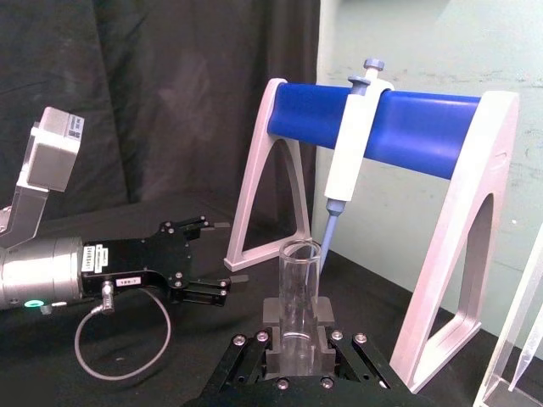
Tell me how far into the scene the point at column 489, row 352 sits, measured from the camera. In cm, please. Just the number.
37.5
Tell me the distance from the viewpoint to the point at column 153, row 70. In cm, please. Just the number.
65.9
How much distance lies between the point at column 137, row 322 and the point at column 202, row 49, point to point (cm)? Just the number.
55.7
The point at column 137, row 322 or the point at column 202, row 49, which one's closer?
point at column 137, row 322
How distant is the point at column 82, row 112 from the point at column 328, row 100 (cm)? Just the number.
46.7
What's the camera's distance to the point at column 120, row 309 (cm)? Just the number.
41.4
